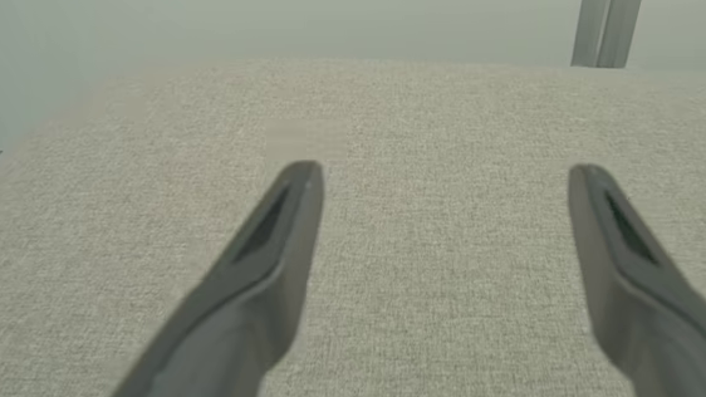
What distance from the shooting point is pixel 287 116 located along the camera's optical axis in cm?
41.1

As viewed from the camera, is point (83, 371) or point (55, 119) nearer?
point (83, 371)

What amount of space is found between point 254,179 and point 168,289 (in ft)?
0.28

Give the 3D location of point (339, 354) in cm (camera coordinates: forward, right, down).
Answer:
(25.2, -0.5, 6.2)

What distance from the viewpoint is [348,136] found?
1.259 feet

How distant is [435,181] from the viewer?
0.34m

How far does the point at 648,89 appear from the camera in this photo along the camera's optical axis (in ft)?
1.44

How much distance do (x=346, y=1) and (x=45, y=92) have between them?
0.44 metres

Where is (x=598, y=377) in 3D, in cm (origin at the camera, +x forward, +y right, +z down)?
(23.6, 9.6, 7.1)

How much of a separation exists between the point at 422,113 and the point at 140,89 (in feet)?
0.71

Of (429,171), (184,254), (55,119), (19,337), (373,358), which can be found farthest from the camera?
(55,119)

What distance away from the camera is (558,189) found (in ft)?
1.07

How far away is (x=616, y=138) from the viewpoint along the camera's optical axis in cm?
37.0

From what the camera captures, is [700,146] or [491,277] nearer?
[491,277]

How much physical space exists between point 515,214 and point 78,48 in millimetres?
722

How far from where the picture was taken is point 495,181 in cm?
33.5

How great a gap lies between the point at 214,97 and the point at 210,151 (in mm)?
79

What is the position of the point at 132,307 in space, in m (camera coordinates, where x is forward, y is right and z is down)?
(0.281, -0.095, 0.046)

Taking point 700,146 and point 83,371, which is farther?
point 700,146

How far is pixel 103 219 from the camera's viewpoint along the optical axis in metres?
0.34

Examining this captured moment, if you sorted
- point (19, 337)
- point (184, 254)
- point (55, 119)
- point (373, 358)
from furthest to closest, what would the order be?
point (55, 119) → point (184, 254) → point (19, 337) → point (373, 358)

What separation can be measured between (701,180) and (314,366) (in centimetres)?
24.1

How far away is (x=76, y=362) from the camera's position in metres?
0.26
